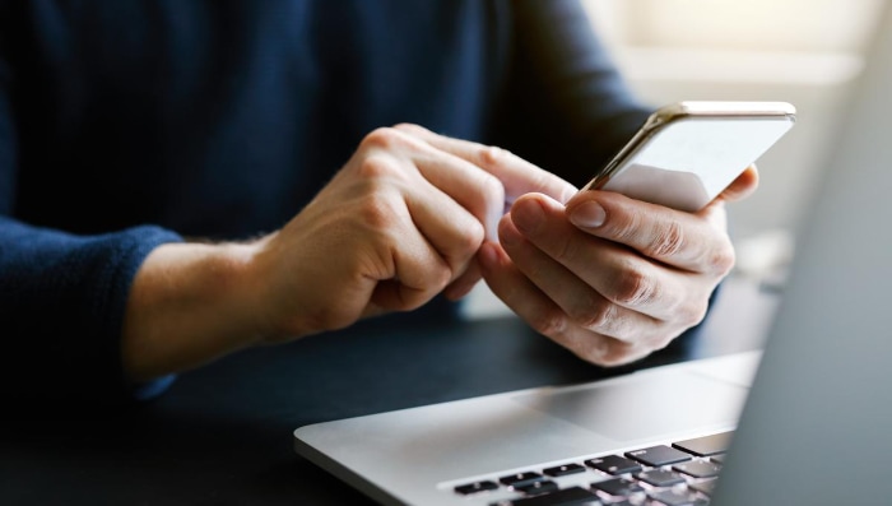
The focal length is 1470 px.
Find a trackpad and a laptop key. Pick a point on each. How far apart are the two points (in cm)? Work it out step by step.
Trackpad: pixel (645, 403), depth ≈ 56.8 cm
Laptop key: pixel (659, 455), depth ≈ 49.8 cm
Offset in the image plane ≈ 1.2 cm
Depth offset = 56.8 - 49.8 = 7.0 cm
Straight-line distance = √(offset in the image plane² + depth offset²) = √(1.2² + 7.0²) = 7.1 cm
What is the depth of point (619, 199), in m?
0.529
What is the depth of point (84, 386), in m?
0.573
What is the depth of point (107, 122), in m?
0.781
